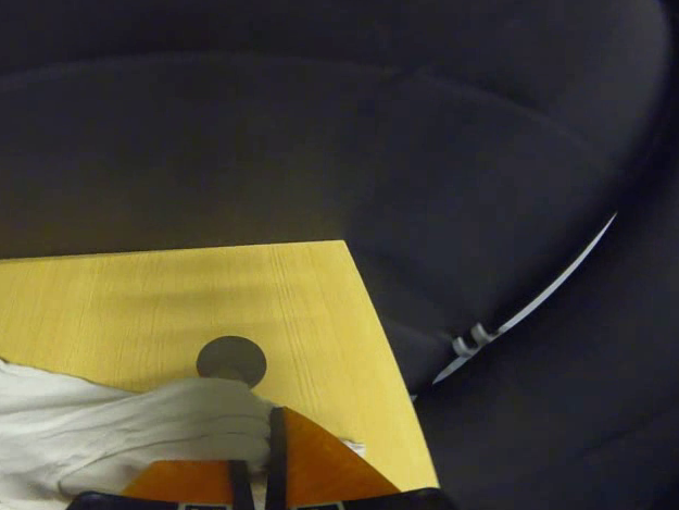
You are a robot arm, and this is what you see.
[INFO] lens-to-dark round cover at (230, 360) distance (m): 0.263
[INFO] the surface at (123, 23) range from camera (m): 0.104
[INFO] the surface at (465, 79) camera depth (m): 0.197
